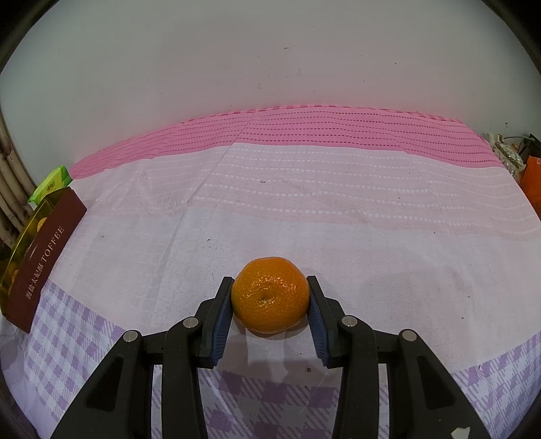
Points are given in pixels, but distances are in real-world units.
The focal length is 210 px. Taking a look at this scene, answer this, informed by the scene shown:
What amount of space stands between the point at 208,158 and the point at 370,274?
0.228 m

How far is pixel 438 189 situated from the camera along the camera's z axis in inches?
6.55

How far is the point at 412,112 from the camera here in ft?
0.934

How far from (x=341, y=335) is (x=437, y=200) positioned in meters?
0.178

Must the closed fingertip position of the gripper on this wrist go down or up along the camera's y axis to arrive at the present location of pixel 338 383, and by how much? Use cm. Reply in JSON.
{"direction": "down", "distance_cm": 4.6}

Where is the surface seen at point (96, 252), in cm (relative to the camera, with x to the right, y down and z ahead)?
(-19.1, 2.5, 17.0)

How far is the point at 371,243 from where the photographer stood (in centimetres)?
14.0

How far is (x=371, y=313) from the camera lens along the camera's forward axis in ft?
0.352

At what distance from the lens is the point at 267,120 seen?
0.308 metres

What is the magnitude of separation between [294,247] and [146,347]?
0.370 ft

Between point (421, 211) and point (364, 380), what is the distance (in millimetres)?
163

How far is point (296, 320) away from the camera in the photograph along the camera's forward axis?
0.095 meters

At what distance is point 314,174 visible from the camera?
0.654 feet

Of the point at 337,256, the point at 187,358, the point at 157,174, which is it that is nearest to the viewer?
the point at 187,358

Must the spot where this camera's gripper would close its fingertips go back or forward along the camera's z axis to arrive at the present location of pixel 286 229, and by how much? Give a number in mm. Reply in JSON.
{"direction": "forward", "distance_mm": 29}

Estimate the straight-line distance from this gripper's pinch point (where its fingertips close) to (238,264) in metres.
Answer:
0.029

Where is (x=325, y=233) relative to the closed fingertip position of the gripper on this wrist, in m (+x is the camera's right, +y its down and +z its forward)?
(0.040, -0.034, 0.022)

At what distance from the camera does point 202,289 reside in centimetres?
13.3

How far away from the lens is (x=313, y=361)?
9.6 centimetres

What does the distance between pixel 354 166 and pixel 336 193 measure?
5.3cm

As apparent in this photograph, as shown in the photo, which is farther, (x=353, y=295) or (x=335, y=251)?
(x=335, y=251)

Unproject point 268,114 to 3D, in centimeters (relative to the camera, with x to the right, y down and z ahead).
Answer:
(-0.2, -20.0, 32.3)

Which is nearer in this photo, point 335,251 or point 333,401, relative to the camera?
point 333,401

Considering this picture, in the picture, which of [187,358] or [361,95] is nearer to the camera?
[187,358]

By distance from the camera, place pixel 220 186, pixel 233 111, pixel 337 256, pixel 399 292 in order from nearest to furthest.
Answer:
pixel 399 292, pixel 337 256, pixel 220 186, pixel 233 111

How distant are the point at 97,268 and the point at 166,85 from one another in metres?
0.379

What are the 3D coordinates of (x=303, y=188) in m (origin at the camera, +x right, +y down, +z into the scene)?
(0.030, -0.037, 0.187)
